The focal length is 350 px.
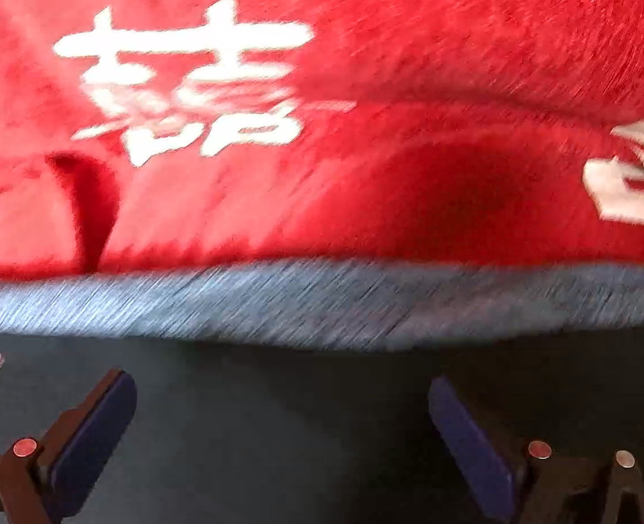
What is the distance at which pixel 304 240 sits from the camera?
0.177 metres

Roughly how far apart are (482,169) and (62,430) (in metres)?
0.205

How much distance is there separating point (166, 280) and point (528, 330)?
0.587ft

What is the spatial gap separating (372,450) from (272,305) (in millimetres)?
78

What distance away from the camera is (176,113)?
0.183m

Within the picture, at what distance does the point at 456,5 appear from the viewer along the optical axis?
3.98 inches

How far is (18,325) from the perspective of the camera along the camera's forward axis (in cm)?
16.7

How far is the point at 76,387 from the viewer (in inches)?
6.22

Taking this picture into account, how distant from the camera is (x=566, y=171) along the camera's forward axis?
165 millimetres

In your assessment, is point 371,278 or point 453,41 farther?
point 371,278

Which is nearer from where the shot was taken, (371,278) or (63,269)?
(371,278)

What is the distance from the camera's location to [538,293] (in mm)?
149

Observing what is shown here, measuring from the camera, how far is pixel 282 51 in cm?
13.4

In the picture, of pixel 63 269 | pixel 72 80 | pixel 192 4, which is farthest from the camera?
pixel 63 269

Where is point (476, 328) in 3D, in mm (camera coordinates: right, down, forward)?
(72, 30, 151)

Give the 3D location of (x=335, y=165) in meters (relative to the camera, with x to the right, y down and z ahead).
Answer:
(0.009, -0.054, 0.193)

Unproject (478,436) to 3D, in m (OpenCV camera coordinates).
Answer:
(0.042, 0.044, 0.076)

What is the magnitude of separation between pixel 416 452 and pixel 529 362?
0.224 ft

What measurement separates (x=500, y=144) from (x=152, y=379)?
0.714 feet

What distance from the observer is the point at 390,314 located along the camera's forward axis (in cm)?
15.4

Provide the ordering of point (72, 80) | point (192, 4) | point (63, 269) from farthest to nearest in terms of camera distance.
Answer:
point (63, 269), point (72, 80), point (192, 4)

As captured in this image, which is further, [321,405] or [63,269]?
[63,269]

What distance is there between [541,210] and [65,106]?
305 millimetres
